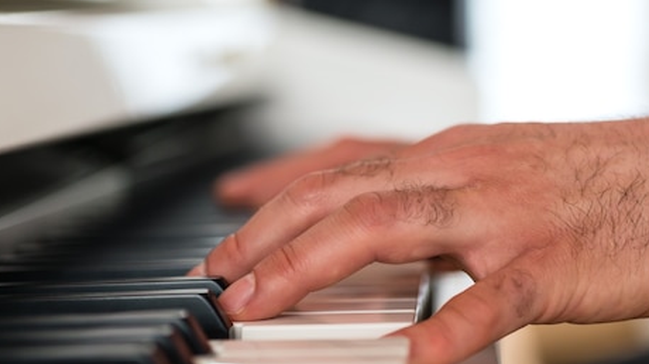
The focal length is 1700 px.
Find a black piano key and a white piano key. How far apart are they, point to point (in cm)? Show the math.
Black piano key: pixel (85, 285), depth ~ 48.6 cm
White piano key: pixel (323, 326), depth ~ 46.5 cm
Difference across the image ~ 6.9 cm
Depth difference = 48.6 - 46.5 = 2.1 cm
Distance = sqrt(difference across the image**2 + depth difference**2) = sqrt(6.9**2 + 2.1**2) = 7.2 cm
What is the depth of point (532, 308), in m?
0.48
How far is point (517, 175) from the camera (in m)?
0.51
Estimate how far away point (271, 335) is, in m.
0.47
